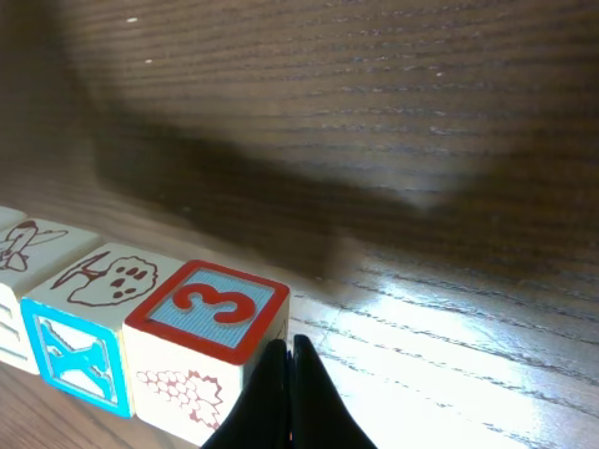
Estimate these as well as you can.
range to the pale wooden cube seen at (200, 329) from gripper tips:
2cm
